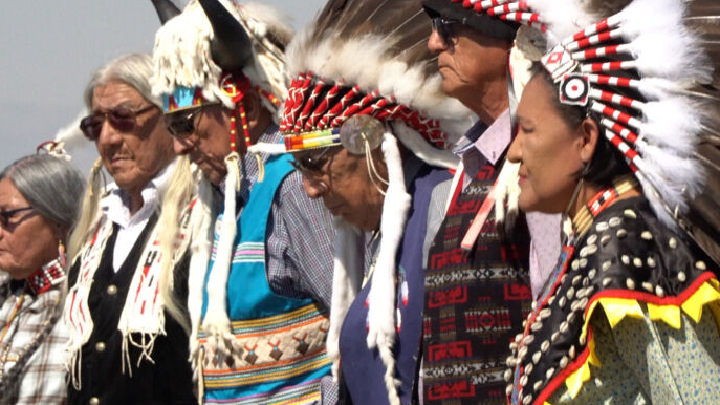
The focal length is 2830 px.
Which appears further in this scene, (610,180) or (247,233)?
(247,233)

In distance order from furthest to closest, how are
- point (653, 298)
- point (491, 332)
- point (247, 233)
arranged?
point (247, 233)
point (491, 332)
point (653, 298)

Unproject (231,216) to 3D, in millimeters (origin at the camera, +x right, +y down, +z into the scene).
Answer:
(-381, 42, 8352)

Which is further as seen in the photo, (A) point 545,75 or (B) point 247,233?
(B) point 247,233

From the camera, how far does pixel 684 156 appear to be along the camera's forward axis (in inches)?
192

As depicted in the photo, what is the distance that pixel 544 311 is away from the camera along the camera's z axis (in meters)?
5.13

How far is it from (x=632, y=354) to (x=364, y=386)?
2.10m

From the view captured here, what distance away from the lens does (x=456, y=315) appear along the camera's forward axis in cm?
615

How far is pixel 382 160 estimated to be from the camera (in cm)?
729

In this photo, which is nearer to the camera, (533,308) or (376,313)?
(533,308)

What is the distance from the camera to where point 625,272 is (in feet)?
15.8

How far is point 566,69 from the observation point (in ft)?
16.8

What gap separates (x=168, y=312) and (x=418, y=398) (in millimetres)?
2420

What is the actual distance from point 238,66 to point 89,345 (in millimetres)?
1133

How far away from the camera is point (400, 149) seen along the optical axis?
728 cm

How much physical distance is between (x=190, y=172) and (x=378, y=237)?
2077mm

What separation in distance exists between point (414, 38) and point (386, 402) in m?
1.01

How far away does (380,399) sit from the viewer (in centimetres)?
680

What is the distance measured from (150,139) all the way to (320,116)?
251 centimetres

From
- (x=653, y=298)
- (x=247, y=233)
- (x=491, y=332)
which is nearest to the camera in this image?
(x=653, y=298)

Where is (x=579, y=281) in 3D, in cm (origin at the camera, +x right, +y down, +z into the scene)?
(38, 14, 496)

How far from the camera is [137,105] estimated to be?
9726 mm

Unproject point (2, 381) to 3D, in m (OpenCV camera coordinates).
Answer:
(-1.27, 0.64, 10.02)
